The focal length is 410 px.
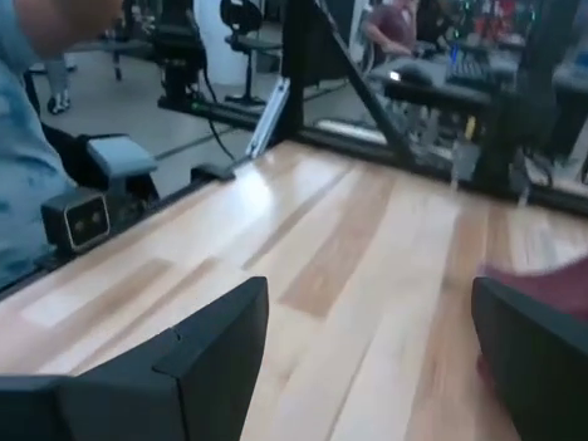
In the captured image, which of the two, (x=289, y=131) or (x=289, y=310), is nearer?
(x=289, y=310)

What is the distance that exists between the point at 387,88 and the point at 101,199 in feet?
3.039

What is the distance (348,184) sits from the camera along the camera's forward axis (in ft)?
1.995

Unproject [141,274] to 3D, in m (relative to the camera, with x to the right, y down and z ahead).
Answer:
(-0.136, 0.048, 0.379)

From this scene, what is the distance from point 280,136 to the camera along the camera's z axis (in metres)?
0.737

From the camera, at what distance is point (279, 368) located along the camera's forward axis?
299mm

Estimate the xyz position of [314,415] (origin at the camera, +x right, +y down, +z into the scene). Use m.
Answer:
(0.014, 0.129, 0.268)

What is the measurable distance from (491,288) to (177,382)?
0.071 metres

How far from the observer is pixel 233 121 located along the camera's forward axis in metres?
0.778

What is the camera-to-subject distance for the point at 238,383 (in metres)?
0.084

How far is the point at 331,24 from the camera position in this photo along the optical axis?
63.2cm

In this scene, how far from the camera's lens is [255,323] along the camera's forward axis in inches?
3.68

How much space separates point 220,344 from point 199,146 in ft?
9.832

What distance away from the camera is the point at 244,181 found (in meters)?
0.574

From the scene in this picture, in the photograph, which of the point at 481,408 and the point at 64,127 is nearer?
the point at 481,408

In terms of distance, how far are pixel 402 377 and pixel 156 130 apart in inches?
123.53

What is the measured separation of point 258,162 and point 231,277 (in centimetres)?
28.7

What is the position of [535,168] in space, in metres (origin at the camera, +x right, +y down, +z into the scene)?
(0.396, -0.084, 0.633)

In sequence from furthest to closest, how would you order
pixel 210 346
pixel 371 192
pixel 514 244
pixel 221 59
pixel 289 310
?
pixel 221 59
pixel 371 192
pixel 514 244
pixel 289 310
pixel 210 346

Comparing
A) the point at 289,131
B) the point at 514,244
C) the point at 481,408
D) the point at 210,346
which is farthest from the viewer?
the point at 289,131

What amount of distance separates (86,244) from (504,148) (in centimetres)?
57.4

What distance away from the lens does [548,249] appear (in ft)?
1.623

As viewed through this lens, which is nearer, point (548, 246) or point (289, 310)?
point (289, 310)
